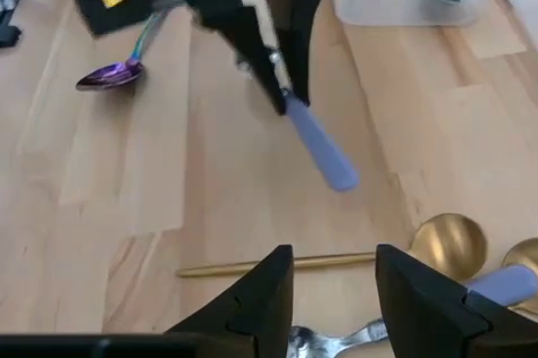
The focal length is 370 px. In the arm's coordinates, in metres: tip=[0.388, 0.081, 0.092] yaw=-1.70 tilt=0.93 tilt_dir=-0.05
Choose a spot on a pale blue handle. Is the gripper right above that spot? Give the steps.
Pale blue handle: at (334, 164)
Where the gripper would land: (345, 333)
Offset right in the image ≈ -0.001 m
Offset up in the image ≈ 0.082 m
Image right, in the arm's axes = (cos(yaw), sin(yaw)) = (cos(-1.70), sin(-1.70)) = (-0.129, -0.992)
Image up, in the arm's axes = (-sin(yaw), cos(yaw)) = (0.992, -0.129)
Move = offset right × image right + offset up × image up = -0.001 × (-0.129, -0.992) + 0.082 × (0.992, -0.129) = (0.081, -0.010) m
Goal = tip + move = (0.388, 0.081) + (0.081, -0.010) = (0.469, 0.071) m
Distance to move = √(0.081² + (-0.010)²) = 0.082 m
Lined up (within 0.02 m)? 0.082 ≥ 0.02, so no
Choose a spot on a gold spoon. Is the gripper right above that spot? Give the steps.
Gold spoon: at (450, 239)
Where the gripper would land: (345, 333)
Offset right in the image ≈ 0.062 m
Offset up in the image ≈ 0.046 m
Image right, in the arm's axes = (cos(yaw), sin(yaw)) = (cos(-1.70), sin(-1.70)) = (-0.129, -0.992)
Image up, in the arm's axes = (-sin(yaw), cos(yaw)) = (0.992, -0.129)
Move = offset right × image right + offset up × image up = 0.062 × (-0.129, -0.992) + 0.046 × (0.992, -0.129) = (0.038, -0.067) m
Goal = tip + move = (0.388, 0.081) + (0.038, -0.067) = (0.426, 0.014) m
Distance to move = √(0.038² + (-0.067)²) = 0.077 m
Lined up (within 0.02 m)? 0.077 ≥ 0.02, so no
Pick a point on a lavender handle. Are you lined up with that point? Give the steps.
Lavender handle: at (507, 287)
Where the gripper would land: (345, 333)
Offset right in the image ≈ 0.087 m
Offset up in the image ≈ 0.020 m
Image right, in the arm's axes = (cos(yaw), sin(yaw)) = (cos(-1.70), sin(-1.70)) = (-0.129, -0.992)
Image up, in the arm's axes = (-sin(yaw), cos(yaw)) = (0.992, -0.129)
Move = offset right × image right + offset up × image up = 0.087 × (-0.129, -0.992) + 0.020 × (0.992, -0.129) = (0.009, -0.089) m
Goal = tip + move = (0.388, 0.081) + (0.009, -0.089) = (0.397, -0.008) m
Distance to move = √(0.009² + (-0.089)²) = 0.089 m
Lined up (within 0.02 m)? 0.089 ≥ 0.02, so no
